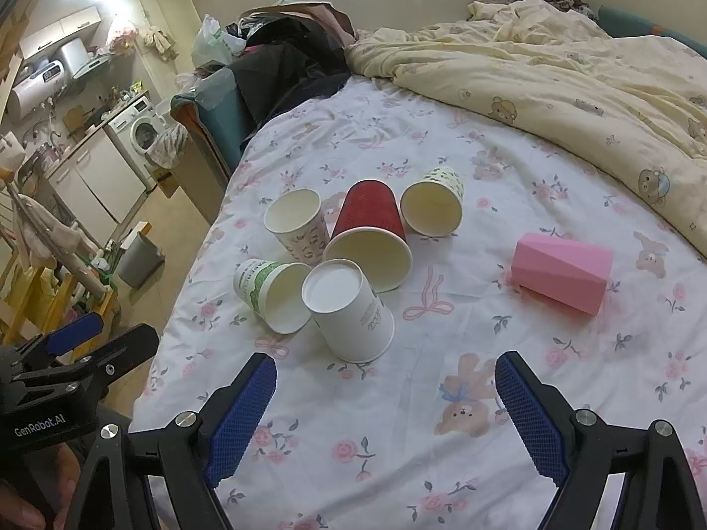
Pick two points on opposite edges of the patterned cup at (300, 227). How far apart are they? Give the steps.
True span ~ 5.9 cm
Endpoints: (282, 245), (321, 209)
Apparent span = sqrt((321 - 282)**2 + (245 - 209)**2) = 53 px
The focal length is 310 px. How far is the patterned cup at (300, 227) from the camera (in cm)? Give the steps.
Depth = focal length * true span / apparent span = 310 * 5.9 / 53 = 34.5 cm
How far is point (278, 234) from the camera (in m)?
0.317
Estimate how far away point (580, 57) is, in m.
0.532
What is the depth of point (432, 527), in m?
0.161
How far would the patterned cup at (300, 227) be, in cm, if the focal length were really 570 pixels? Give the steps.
Depth = focal length * true span / apparent span = 570 * 5.9 / 53 = 63.5 cm
